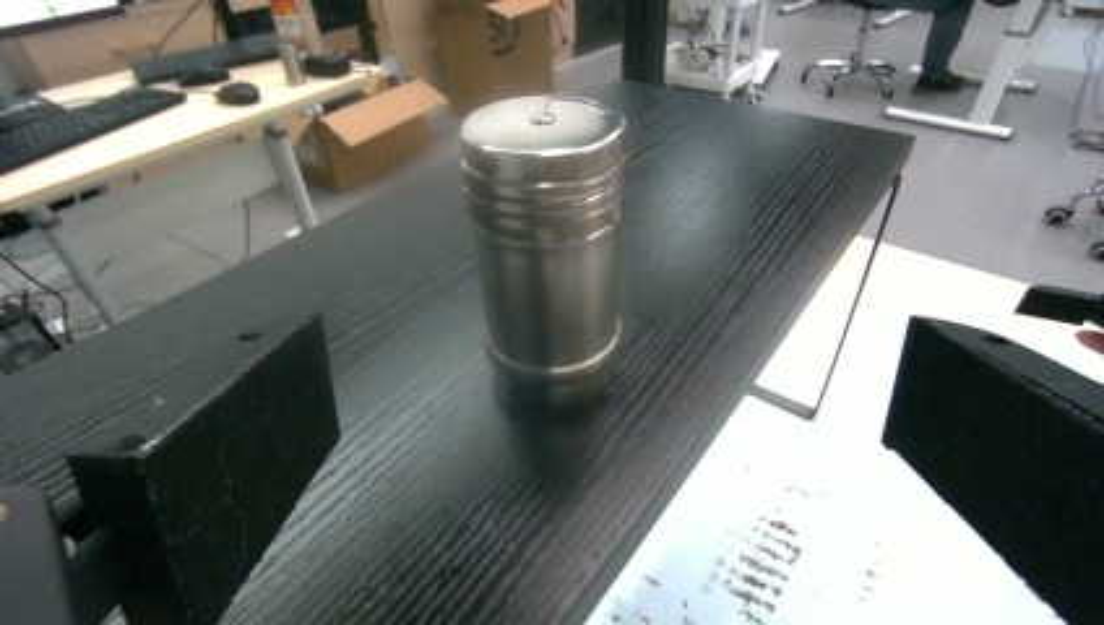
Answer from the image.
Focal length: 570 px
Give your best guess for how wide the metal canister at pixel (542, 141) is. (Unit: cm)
3.5 centimetres
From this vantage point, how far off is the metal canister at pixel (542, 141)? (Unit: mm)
126 millimetres
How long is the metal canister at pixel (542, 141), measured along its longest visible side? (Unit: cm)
8.2 centimetres
